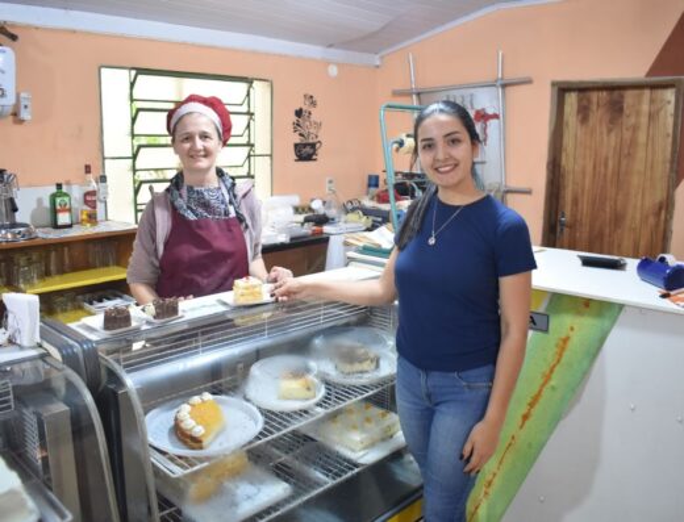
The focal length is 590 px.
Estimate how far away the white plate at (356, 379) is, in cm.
196.2
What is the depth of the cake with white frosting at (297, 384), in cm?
178.1
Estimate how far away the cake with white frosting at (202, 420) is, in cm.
152.0
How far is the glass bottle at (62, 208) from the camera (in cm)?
381.2
